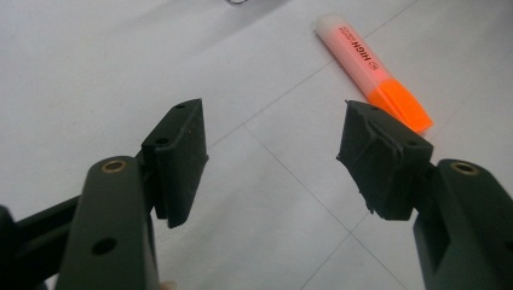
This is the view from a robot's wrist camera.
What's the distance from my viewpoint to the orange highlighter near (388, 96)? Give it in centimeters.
17.7 cm
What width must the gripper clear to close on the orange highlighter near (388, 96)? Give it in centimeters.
2.4 cm
